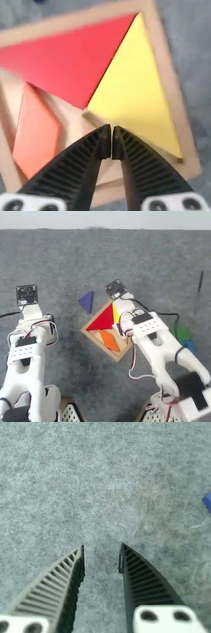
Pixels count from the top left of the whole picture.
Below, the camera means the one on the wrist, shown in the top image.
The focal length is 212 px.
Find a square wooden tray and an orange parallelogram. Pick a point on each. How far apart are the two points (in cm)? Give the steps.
Square wooden tray: pixel (170, 79), depth: about 13.7 cm
Orange parallelogram: pixel (37, 133), depth: about 13.2 cm
Gap across the image: about 9.0 cm
Depth gap = 13.7 - 13.2 = 0.5 cm
Distance = sqrt(gap across the image^2 + depth gap^2) = sqrt(9.0^2 + 0.5^2) = 9.0 cm
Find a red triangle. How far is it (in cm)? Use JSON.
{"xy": [58, 62], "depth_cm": 12.9}
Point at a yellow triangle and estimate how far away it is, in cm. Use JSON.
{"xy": [134, 98], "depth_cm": 13.5}
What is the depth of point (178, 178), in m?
0.09
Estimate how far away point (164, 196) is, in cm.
7.4
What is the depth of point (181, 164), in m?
0.14
